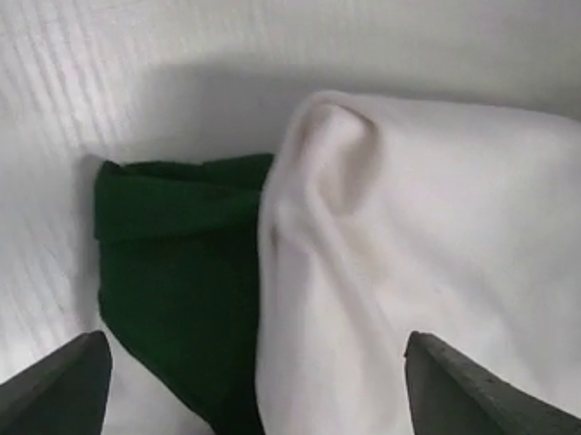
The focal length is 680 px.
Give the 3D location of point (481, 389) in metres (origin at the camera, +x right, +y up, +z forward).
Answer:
(0.030, -0.027, 0.109)

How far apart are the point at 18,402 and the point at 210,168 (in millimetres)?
132

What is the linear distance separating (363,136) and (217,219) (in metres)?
0.051

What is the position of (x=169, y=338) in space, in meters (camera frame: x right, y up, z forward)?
(-0.040, -0.039, 0.217)

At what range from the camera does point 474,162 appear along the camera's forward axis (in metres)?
0.241

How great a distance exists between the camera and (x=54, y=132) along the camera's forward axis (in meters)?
0.201

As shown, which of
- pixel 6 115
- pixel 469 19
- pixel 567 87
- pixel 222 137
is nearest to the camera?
pixel 6 115

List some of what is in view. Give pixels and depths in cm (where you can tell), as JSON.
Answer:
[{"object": "cream-white t-shirt", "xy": [467, 276]}, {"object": "dark green sleeve", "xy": [172, 259], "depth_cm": 21.4}]

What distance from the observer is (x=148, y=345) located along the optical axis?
215 mm

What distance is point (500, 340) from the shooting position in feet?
0.948

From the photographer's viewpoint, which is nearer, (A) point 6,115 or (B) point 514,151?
(A) point 6,115

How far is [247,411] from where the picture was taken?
24.0 centimetres

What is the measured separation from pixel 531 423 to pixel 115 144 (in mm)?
155

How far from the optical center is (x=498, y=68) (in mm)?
294

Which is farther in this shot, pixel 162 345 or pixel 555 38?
pixel 555 38

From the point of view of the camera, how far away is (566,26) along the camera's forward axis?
311 mm

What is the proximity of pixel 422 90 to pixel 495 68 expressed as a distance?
1.61 inches

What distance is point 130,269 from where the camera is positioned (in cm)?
21.0
